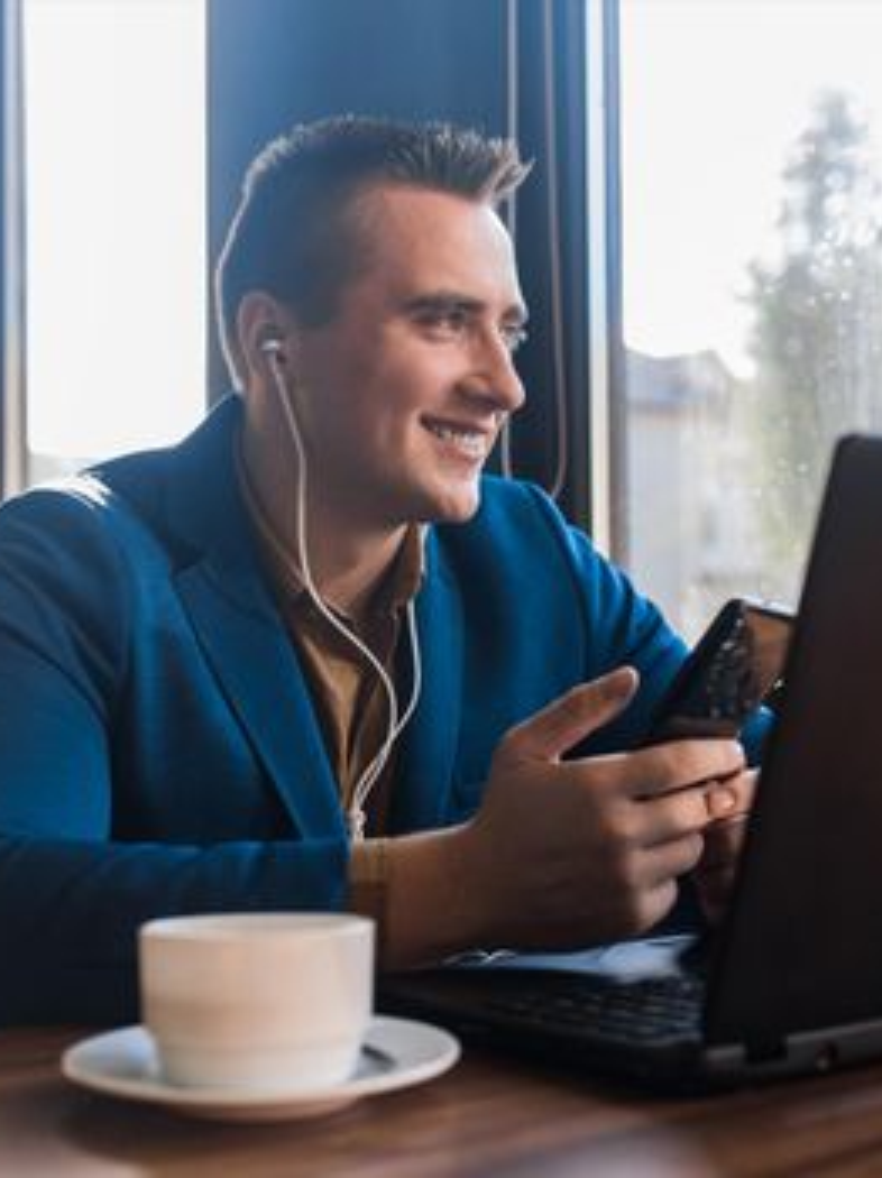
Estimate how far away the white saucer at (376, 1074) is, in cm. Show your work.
Edges: (60, 1071), (459, 1056)
Physical span ≈ 16.5 cm
Span in the image = √((459 − 60)² + (1071 − 1056)²) = 399 px
Focal length ≈ 1850 px
Depth = focal length × physical span ÷ span in the image = 1850 × 16.5 ÷ 399 = 76.5 cm
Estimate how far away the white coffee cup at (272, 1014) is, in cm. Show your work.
Edges: (140, 1000), (373, 1000)
Physical span ≈ 9.2 cm
Span in the image = 373 − 140 = 233 px
Depth = focal length × physical span ÷ span in the image = 1850 × 9.2 ÷ 233 = 73.0 cm
